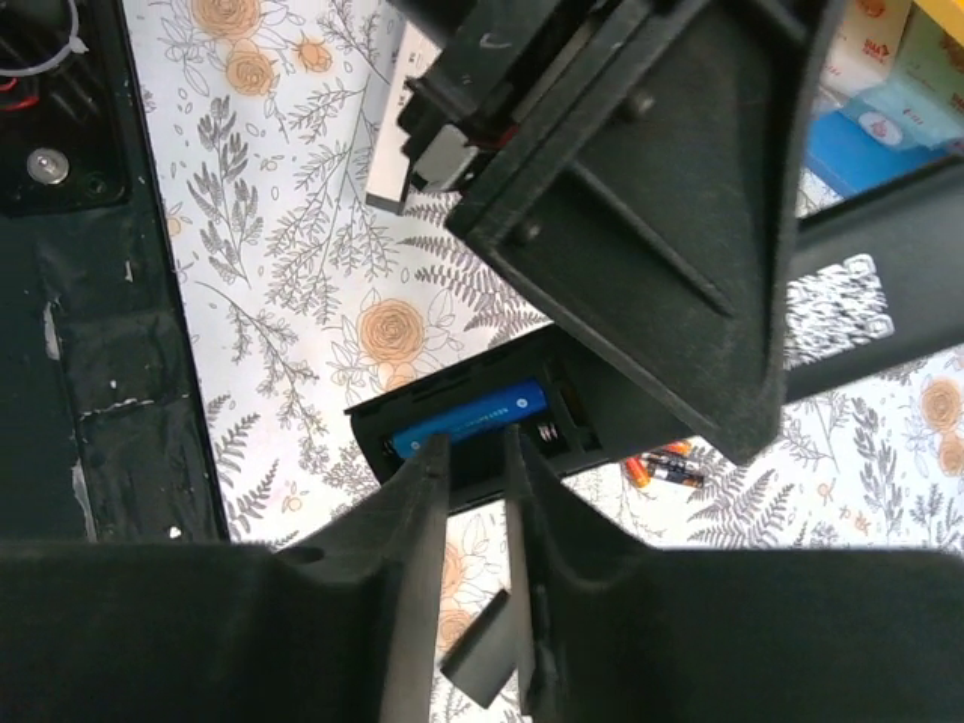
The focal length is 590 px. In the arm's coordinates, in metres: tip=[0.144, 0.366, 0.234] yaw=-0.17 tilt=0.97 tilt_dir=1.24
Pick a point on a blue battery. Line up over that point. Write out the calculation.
Blue battery: at (517, 402)
Spot straight below the gripper: (477, 444)
Gap right in the image ≈ 0.009 m
Gap up in the image ≈ 0.010 m
Image right, in the arm's axes = (cos(yaw), sin(yaw)) = (cos(-0.17), sin(-0.17)) = (0.986, -0.169)
Image up, in the arm's axes = (-sin(yaw), cos(yaw)) = (0.169, 0.986)
Move = gap right × image right + gap up × image up = 0.009 × (0.986, -0.169) + 0.010 × (0.169, 0.986) = (0.011, 0.008) m
Target = tip + move = (0.144, 0.366) + (0.011, 0.008) = (0.155, 0.374) m
Distance to move = √(0.011² + 0.008²) = 0.014 m
Lined up before the move (within 0.02 m)? 0.014 < 0.02, so yes
